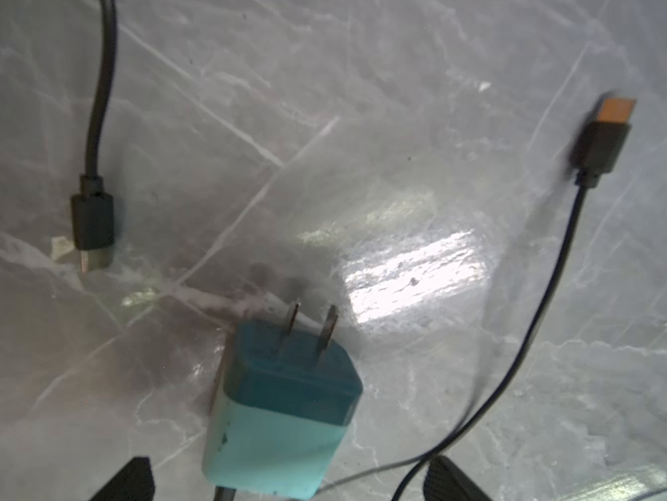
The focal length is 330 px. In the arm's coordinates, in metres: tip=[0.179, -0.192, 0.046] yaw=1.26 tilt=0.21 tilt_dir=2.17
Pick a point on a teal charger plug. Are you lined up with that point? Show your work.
Teal charger plug: pixel (287, 395)
Spot straight below the gripper: (288, 450)
Gap right in the image ≈ 0.000 m
Gap up in the image ≈ 0.020 m
Image right, in the arm's axes = (cos(yaw), sin(yaw)) = (cos(1.26), sin(1.26)) = (0.306, 0.952)
Image up, in the arm's axes = (-sin(yaw), cos(yaw)) = (-0.952, 0.306)
Move = gap right · image right + gap up · image up = 0.000 · (0.306, 0.952) + 0.020 · (-0.952, 0.306) = (-0.019, 0.006) m
New position = tip + move = (0.179, -0.192) + (-0.019, 0.006) = (0.160, -0.186) m
Length of the move = √((-0.019)² + 0.006²) = 0.01992 m
Lined up (within 0.02 m)? 0.01992 < 0.02, so yes
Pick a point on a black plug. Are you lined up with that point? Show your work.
Black plug: pixel (91, 206)
Spot straight below the gripper: (288, 450)
Gap right in the image ≈ -0.051 m
Gap up in the image ≈ 0.070 m
Image right, in the arm's axes = (cos(yaw), sin(yaw)) = (cos(1.26), sin(1.26)) = (0.306, 0.952)
Image up, in the arm's axes = (-sin(yaw), cos(yaw)) = (-0.952, 0.306)
Move = gap right · image right + gap up · image up = -0.051 · (0.306, 0.952) + 0.070 · (-0.952, 0.306) = (-0.082, -0.027) m
New position = tip + move = (0.179, -0.192) + (-0.082, -0.027) = (0.097, -0.219) m
Length of the move = √((-0.082)² + (-0.027)²) = 0.086 m
Lined up (within 0.02 m)? 0.086 ≥ 0.02, so no
